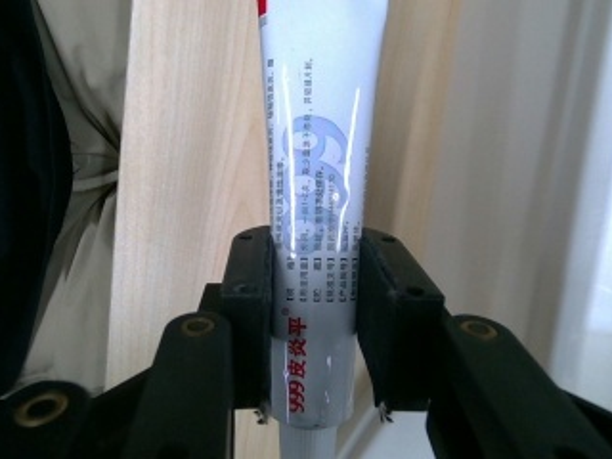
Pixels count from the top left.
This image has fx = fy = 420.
Question: Which one is more distant from the lens: pixel column 343, row 201 or pixel column 188, row 289? Answer in JSON.
Answer: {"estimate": "pixel column 188, row 289"}

Question: Depth comparison between pixel column 243, row 33 and pixel column 303, row 412: which is farther? Answer in JSON.
Answer: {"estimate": "pixel column 243, row 33"}

Question: what depth is pixel column 226, row 71 at
In cm, please. Answer in JSON.
Answer: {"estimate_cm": 21.3}

Question: Let me know the depth of pixel column 580, row 284. In cm, please. Answer in JSON.
Answer: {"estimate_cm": 24.3}

Question: If I'm looking through this camera, how far away is pixel column 274, row 324 in cm? Answer in JSON.
Answer: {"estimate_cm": 9.5}

Question: Could you work out the distance between pixel column 303, row 412 and pixel column 274, row 324 in cm? Answer in JSON.
Answer: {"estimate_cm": 2.4}

